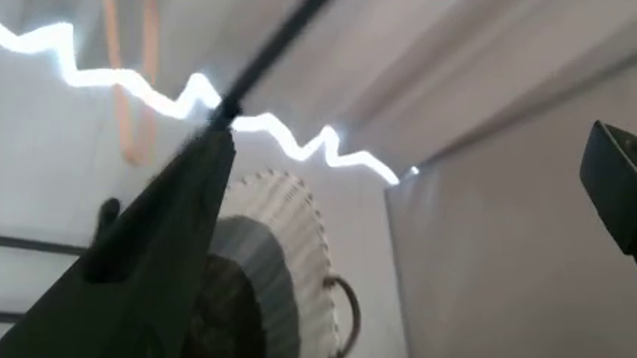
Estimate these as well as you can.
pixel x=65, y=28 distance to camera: 1.102 meters.
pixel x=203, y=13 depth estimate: 1.046 meters.
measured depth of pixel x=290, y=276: 0.957 meters.
